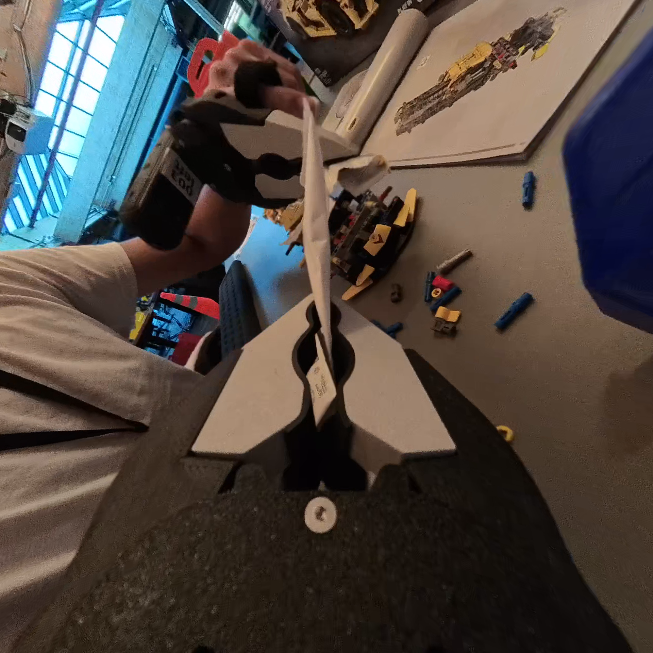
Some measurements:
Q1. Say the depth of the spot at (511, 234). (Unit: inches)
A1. Roughly 7.0 in

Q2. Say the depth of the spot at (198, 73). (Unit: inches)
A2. Roughly 40.2 in

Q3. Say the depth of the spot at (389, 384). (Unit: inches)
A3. Roughly 3.2 in

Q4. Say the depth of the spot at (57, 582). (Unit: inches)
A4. Roughly 9.0 in

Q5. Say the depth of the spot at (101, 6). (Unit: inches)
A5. Roughly 175.6 in

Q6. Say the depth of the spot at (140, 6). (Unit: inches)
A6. Roughly 184.4 in

